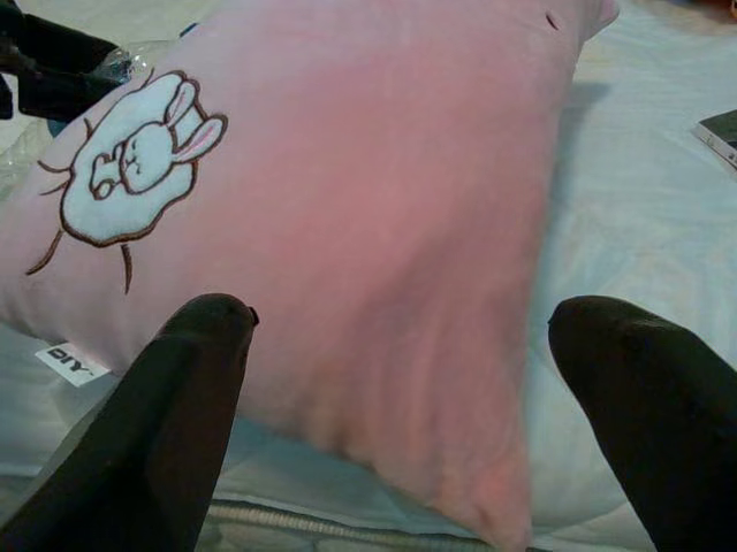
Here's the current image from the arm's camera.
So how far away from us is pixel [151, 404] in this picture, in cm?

About 6.3 centimeters.

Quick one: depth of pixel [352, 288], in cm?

Looks like 15.4 centimeters.

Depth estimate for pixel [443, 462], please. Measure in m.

Estimated at 0.161 meters.

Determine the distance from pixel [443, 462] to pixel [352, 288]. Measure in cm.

About 6.8 centimeters.

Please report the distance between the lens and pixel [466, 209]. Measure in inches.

I'd estimate 6.6 inches.

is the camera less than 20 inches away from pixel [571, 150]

Yes

